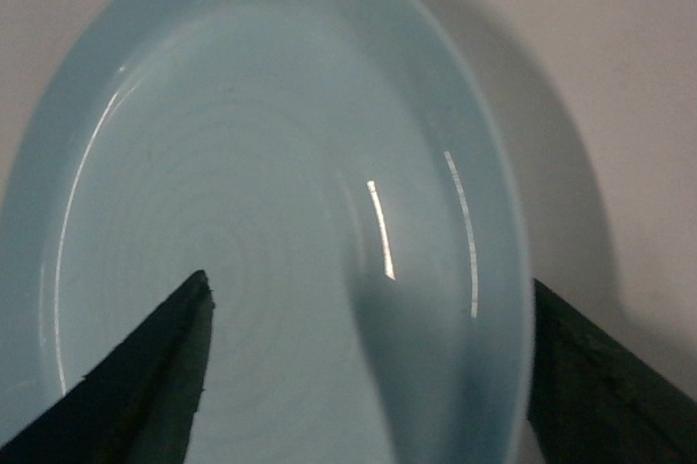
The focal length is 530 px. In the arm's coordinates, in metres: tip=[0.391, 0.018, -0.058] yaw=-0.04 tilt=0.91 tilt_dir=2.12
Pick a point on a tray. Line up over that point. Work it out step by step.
Tray: at (253, 161)
Where the gripper would land: (408, 288)
Error right in the picture ≈ -0.046 m
Error up in the picture ≈ 0.034 m
Picture right, in the arm's axes = (cos(yaw), sin(yaw)) = (cos(-0.04), sin(-0.04)) = (0.999, -0.040)
Picture up, in the arm's axes = (-sin(yaw), cos(yaw)) = (0.040, 0.999)
Move = error right · picture right + error up · picture up = -0.046 · (0.999, -0.040) + 0.034 · (0.040, 0.999) = (-0.045, 0.036) m
Goal = tip + move = (0.391, 0.018) + (-0.045, 0.036) = (0.346, 0.054) m
Length of the move = √((-0.045)² + 0.036²) = 0.058 m
Lined up already (within 0.02 m)? 0.058 ≥ 0.02, so no
